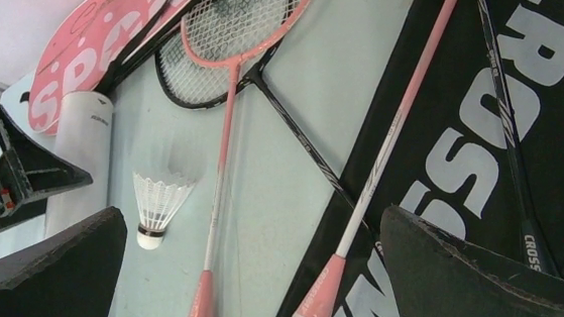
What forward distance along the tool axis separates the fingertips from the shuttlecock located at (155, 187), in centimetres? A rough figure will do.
16cm

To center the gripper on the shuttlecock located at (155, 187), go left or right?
left

